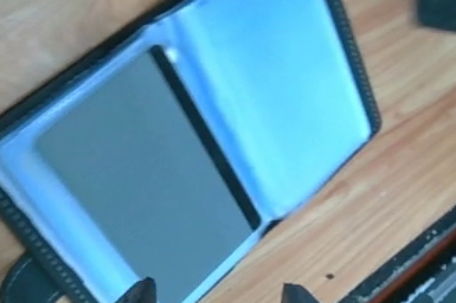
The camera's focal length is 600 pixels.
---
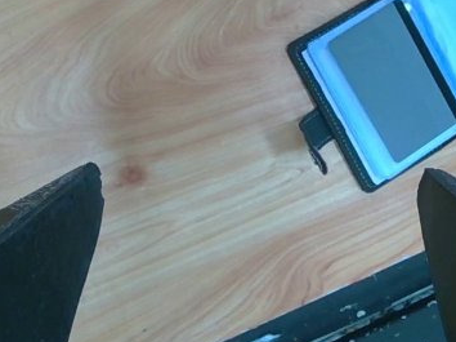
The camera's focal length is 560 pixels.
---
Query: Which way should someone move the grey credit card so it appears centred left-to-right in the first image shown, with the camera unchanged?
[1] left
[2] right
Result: [2]
